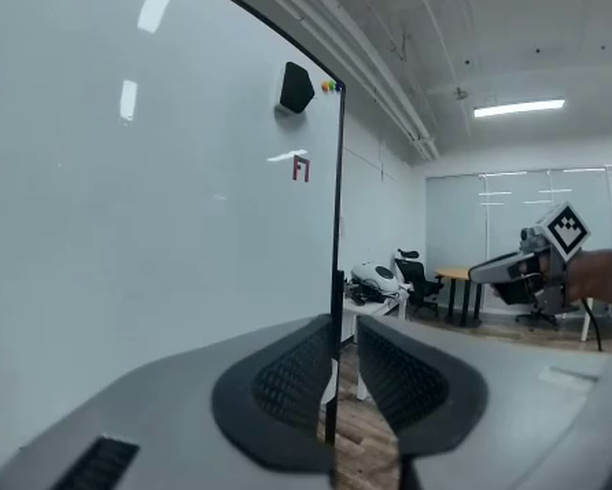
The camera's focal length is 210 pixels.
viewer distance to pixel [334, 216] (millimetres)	544
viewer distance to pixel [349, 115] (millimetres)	2073
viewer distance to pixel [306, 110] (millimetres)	434
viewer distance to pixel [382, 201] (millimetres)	2666
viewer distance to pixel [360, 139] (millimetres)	2236
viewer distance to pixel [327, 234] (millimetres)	530
